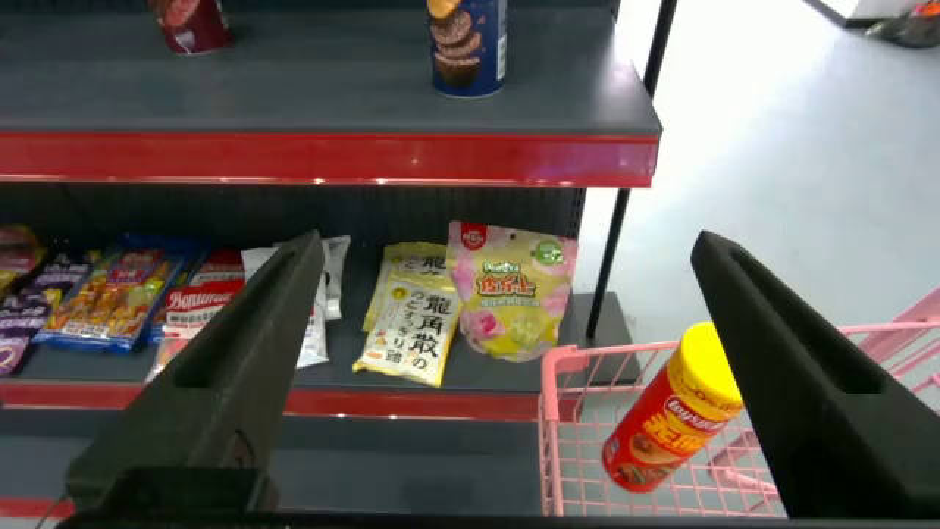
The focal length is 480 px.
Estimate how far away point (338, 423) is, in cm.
106.2
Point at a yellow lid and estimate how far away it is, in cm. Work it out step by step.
Pixel: (707, 366)
Endpoints: (692, 327), (719, 399)
Span in pixels = sqrt((719 - 692)**2 + (399 - 327)**2) = 77 px
Physical span ~ 5.5 cm
Depth = focal length * physical span / span in pixels = 480 * 5.5 / 77 = 34.3 cm
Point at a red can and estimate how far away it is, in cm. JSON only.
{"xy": [691, 401], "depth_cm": 37.7}
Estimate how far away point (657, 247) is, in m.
1.710
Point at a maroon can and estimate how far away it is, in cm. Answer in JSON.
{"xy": [200, 37], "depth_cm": 49.3}
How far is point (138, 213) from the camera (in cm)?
86.3
